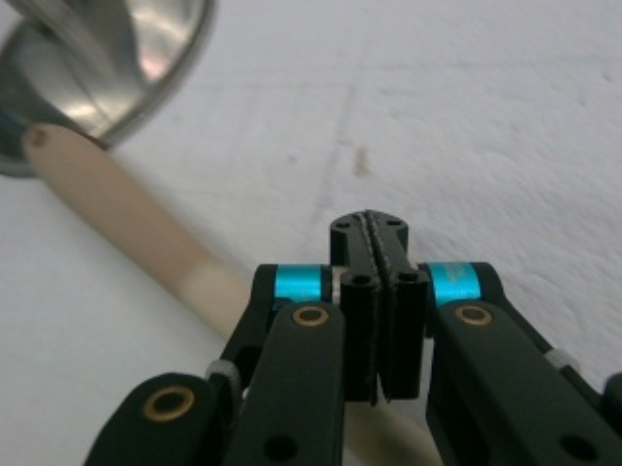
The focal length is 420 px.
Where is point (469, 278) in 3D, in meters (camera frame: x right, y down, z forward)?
(0.030, 0.009, 0.079)

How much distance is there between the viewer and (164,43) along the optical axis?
0.184 metres

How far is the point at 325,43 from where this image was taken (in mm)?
160

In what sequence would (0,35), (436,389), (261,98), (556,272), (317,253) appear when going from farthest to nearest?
(0,35)
(261,98)
(317,253)
(556,272)
(436,389)

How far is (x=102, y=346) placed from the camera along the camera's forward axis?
0.453 feet

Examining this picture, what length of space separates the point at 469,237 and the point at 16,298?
0.163 meters

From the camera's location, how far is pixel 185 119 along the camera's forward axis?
16.9 cm

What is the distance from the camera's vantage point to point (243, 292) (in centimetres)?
11.7

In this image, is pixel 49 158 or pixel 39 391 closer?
pixel 39 391

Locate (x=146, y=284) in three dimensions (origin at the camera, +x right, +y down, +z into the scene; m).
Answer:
(-0.055, 0.017, 0.142)

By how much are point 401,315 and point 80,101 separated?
181mm

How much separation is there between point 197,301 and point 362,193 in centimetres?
5.8

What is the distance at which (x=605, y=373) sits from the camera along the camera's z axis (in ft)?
0.294

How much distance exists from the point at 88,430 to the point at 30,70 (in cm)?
18.0

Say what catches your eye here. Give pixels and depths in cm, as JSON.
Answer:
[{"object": "handle", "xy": [121, 220], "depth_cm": 14.4}]

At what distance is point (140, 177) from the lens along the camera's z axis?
165 mm

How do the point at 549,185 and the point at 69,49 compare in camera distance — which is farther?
the point at 69,49

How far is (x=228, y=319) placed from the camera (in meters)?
0.106
